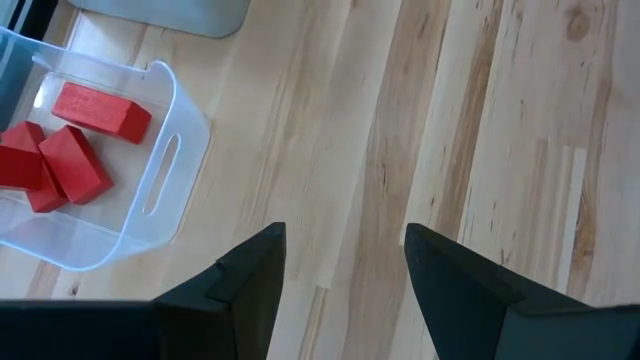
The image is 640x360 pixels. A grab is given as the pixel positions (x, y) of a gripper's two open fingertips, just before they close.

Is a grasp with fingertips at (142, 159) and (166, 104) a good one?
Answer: No

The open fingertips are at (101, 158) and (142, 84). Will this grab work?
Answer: Yes

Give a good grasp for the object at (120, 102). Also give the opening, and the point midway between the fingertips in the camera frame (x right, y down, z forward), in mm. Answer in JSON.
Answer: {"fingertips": [[100, 145], [123, 91]], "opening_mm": 52, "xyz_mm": [-184, -57, 281]}

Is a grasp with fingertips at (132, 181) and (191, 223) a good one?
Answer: Yes

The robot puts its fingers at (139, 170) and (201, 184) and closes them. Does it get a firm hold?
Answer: Yes

